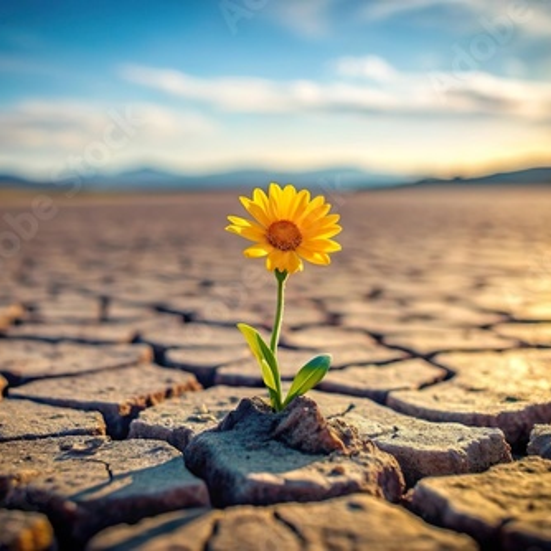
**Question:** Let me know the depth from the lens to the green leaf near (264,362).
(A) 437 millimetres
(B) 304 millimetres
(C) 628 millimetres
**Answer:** A

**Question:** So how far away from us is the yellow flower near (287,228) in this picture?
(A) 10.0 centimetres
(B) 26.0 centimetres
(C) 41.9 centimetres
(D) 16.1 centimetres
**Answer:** C

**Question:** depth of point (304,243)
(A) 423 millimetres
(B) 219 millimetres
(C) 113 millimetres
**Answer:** A

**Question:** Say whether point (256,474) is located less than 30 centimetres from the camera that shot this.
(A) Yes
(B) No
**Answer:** B

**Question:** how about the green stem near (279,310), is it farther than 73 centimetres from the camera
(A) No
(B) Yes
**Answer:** A

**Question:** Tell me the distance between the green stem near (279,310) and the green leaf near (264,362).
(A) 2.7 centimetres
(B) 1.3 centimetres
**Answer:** A

